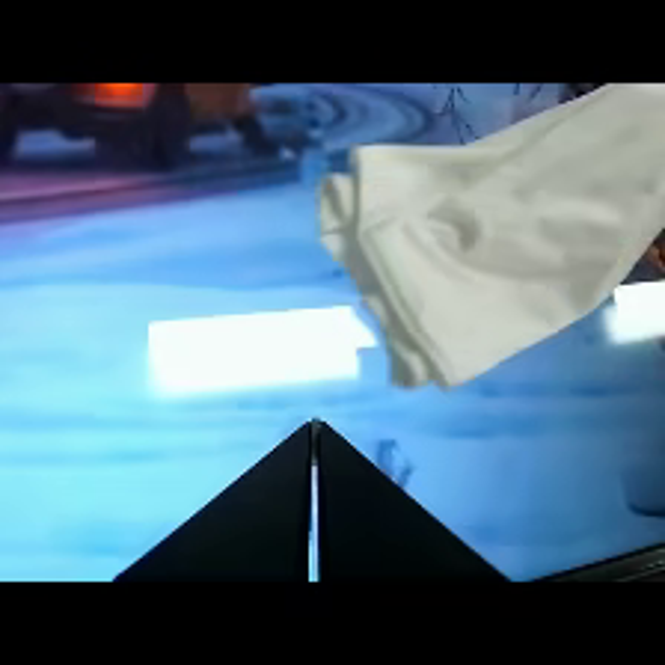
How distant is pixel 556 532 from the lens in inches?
24.35

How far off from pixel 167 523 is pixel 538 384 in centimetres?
35.1

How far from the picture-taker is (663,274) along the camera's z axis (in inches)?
28.50

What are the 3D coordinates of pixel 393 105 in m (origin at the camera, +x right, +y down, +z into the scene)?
(0.078, -0.224, 0.668)

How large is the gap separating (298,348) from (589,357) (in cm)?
28.8

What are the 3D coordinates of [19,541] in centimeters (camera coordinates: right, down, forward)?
(-19.8, 13.5, 48.7)

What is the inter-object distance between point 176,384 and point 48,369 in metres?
0.093

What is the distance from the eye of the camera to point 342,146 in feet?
2.103

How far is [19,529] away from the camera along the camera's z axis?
0.488 metres

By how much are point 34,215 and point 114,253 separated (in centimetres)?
6.5

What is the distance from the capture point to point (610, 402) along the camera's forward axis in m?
0.668

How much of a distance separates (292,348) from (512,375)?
208 mm

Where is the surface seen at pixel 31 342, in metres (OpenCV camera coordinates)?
(-0.203, -0.001, 0.519)

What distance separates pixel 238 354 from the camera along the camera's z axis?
1.858 ft

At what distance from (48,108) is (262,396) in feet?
0.932

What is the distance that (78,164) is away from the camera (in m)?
0.561

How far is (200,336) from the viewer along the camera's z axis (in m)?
0.560

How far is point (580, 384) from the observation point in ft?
2.175
